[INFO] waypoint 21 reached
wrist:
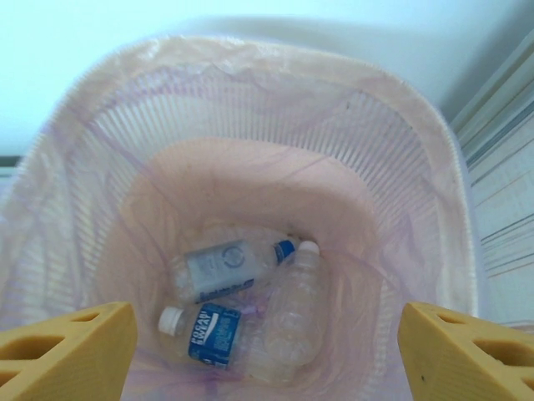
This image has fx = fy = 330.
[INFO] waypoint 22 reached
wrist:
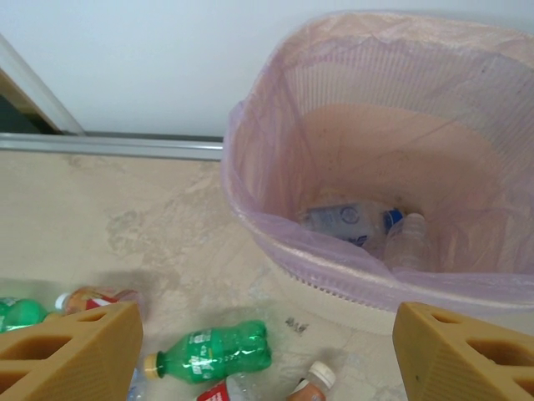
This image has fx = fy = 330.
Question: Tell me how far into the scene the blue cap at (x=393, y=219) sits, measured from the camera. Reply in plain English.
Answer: I'd say 48.4 centimetres.

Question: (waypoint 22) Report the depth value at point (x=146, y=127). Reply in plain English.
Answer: About 72.7 centimetres.

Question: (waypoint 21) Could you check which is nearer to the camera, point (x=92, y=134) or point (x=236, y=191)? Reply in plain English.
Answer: Point (x=92, y=134).

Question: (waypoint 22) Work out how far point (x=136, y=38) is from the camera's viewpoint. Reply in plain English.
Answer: Looks like 52.2 centimetres.

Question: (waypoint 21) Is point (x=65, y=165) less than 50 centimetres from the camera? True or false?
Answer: true

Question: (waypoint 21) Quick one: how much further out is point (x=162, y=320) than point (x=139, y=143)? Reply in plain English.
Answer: I'd say 10.7 centimetres.

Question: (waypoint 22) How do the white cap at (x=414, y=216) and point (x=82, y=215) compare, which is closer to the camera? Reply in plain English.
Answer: That's the white cap at (x=414, y=216).

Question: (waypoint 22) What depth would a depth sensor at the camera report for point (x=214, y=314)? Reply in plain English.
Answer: That's 47.7 centimetres.

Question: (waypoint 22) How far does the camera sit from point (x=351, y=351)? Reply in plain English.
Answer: Roughly 43.6 centimetres from the viewpoint.

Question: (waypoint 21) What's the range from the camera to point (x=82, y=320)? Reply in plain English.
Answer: Around 8.0 centimetres.

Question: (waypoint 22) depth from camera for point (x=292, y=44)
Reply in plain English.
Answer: 29.9 centimetres, roughly.

